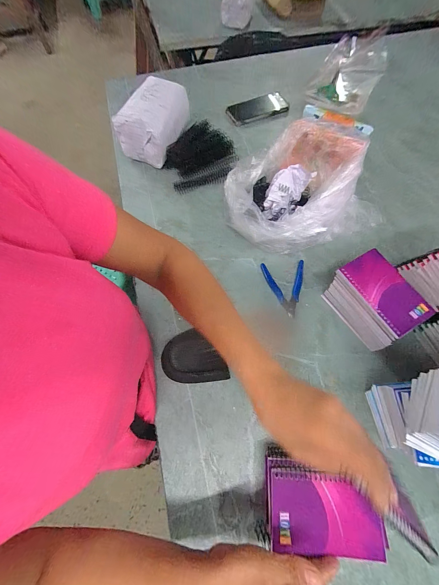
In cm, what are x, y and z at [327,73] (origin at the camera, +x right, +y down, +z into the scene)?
(31.8, -64.7, 70.8)

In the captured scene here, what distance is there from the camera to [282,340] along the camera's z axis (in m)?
0.443

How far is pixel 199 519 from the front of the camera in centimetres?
34.4

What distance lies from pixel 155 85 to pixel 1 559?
86.4cm

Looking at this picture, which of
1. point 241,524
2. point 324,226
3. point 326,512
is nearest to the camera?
point 326,512

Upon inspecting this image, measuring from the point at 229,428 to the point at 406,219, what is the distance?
23.19 inches

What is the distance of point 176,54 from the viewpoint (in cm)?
133.2

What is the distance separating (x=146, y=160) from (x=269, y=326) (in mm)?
516

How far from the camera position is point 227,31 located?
1.278 m

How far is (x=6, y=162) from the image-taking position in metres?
0.173

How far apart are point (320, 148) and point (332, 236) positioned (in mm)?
186

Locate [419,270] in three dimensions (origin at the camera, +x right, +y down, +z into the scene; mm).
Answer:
(337, -37, 404)

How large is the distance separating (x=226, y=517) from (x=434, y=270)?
48.9cm

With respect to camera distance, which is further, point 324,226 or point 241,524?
point 324,226

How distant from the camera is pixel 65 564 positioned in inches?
9.87

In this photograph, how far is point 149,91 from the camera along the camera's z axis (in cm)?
58.7

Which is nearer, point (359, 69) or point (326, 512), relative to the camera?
point (326, 512)

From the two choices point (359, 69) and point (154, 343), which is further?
point (359, 69)

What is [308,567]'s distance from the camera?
0.239m

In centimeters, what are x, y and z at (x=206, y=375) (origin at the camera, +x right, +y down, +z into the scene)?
(-2.1, 13.8, 39.8)

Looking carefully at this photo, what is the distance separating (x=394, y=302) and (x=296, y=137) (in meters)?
0.384

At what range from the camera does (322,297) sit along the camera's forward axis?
0.475 meters

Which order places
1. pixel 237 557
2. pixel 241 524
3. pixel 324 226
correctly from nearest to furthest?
pixel 237 557, pixel 241 524, pixel 324 226
